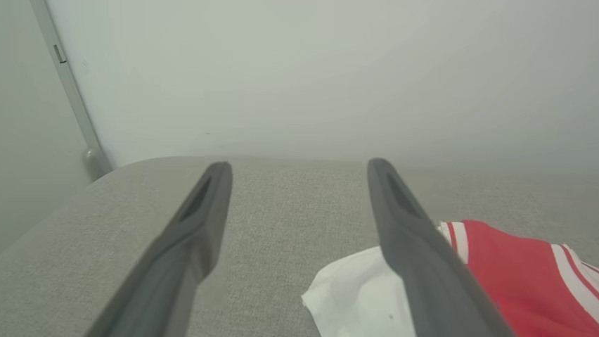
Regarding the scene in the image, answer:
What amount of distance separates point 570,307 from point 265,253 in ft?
0.728

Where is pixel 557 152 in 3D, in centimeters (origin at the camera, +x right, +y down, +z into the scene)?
(43.3, -2.6, 54.8)

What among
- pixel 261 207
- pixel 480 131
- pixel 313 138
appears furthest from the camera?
pixel 313 138

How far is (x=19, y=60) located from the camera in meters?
0.592

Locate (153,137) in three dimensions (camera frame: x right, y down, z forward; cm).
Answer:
(-30.8, -6.7, 73.4)

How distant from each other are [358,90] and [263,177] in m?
0.259

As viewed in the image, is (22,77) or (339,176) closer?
(339,176)

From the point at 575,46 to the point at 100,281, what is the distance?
651mm

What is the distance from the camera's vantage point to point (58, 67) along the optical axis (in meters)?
0.667

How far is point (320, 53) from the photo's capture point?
0.558 meters

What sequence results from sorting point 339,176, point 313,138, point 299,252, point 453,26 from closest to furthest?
point 299,252 → point 339,176 → point 453,26 → point 313,138

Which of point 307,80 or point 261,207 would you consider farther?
point 307,80

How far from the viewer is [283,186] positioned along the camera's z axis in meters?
0.393

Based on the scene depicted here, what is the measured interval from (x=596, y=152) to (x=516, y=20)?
268mm

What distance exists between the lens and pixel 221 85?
24.93 inches

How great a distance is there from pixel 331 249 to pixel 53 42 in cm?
68.7

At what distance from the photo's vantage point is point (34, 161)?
645mm

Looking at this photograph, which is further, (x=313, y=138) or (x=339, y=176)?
(x=313, y=138)

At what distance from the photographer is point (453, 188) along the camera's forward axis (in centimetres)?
36.8

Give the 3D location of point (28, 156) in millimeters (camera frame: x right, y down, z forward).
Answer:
(-494, -22, 631)

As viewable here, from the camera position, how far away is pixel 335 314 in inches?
8.97

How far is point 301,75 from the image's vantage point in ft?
1.923

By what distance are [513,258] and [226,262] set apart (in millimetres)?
222
